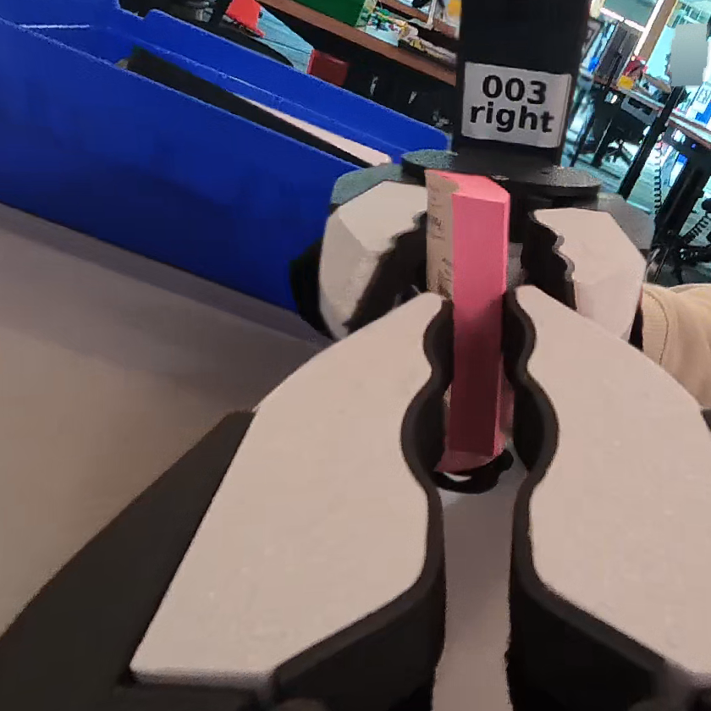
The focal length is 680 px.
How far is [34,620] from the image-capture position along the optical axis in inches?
2.96

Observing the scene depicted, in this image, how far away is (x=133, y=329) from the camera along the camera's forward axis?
369 mm

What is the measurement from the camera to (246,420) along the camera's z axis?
0.320 ft

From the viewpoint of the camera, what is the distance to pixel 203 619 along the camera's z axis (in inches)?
2.82

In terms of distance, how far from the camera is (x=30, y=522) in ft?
0.83

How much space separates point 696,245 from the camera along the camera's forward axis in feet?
11.98

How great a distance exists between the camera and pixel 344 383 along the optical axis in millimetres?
102

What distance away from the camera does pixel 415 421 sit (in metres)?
0.10

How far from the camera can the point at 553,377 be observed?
0.319ft
